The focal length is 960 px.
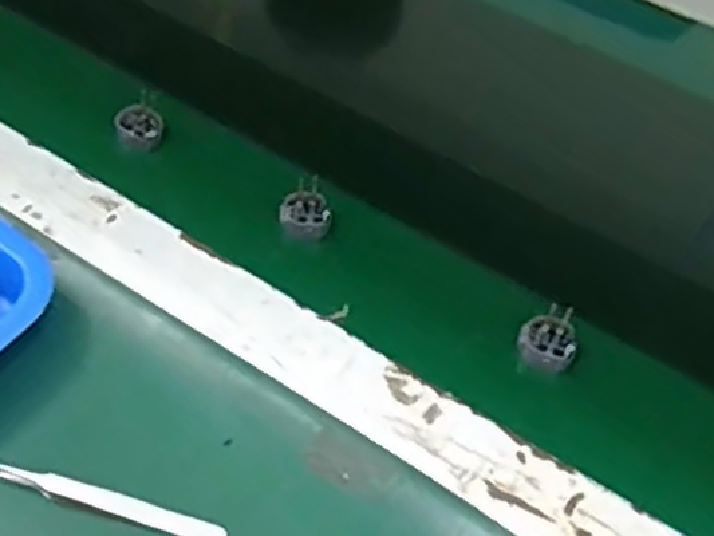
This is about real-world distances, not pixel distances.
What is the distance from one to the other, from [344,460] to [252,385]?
60 mm

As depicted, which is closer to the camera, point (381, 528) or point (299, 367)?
point (381, 528)

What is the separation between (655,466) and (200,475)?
0.786ft

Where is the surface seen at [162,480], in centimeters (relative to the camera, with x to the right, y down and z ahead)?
(-9.1, 9.9, 44.1)

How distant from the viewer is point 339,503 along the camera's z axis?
437 millimetres

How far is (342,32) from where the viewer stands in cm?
144.4

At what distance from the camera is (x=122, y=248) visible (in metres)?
0.516

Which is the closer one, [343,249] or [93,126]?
[343,249]

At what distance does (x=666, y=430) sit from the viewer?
51.2 cm

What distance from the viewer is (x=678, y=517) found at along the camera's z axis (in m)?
0.513

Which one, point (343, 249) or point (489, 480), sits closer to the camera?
point (489, 480)

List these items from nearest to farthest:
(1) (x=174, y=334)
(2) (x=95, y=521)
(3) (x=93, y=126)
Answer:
(2) (x=95, y=521), (1) (x=174, y=334), (3) (x=93, y=126)

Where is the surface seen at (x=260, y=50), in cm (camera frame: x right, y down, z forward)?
(-14.2, -32.0, 139.4)

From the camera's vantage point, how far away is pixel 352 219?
0.559 m

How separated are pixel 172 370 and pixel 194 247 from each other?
0.267ft

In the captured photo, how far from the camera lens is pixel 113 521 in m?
0.429

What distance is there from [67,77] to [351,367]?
0.989 ft

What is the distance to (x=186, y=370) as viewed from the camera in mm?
469

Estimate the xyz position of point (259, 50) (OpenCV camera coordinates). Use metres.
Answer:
(-0.144, -0.319, 1.393)

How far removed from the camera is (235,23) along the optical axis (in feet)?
4.391

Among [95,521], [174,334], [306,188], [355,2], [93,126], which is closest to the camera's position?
[95,521]

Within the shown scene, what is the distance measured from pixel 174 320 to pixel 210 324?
0.062 feet

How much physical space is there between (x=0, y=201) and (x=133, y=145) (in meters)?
0.096
